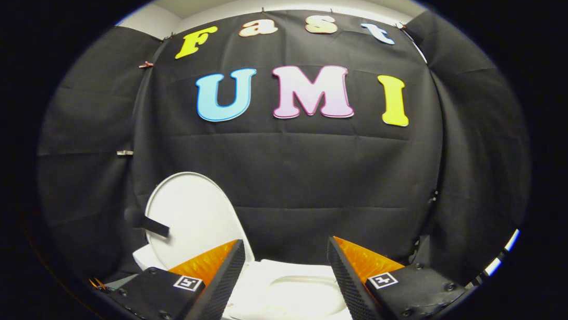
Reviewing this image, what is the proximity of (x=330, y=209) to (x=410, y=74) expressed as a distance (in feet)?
3.220

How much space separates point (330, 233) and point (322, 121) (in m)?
0.606

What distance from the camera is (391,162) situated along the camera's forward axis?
2.299ft

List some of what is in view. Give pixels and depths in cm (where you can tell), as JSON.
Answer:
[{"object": "white toilet", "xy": [288, 296], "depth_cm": 38.0}, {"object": "white lid", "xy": [194, 217]}, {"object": "short black strap", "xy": [155, 227]}]

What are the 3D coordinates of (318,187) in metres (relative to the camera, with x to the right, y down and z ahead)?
(0.155, 0.140, 0.738)

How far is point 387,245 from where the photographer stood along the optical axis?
28.10 inches

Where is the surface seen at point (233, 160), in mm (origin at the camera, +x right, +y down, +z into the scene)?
(-230, 1, 765)

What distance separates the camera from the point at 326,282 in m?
0.433

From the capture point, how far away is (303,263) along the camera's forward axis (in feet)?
2.490

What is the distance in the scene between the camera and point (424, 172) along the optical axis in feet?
2.227

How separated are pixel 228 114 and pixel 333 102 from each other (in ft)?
1.591

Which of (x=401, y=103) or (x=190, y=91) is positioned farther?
(x=190, y=91)

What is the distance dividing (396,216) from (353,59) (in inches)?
38.12

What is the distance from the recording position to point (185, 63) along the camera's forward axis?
30.20 inches

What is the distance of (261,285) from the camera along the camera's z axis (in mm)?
410

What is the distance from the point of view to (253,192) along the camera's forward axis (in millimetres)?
761
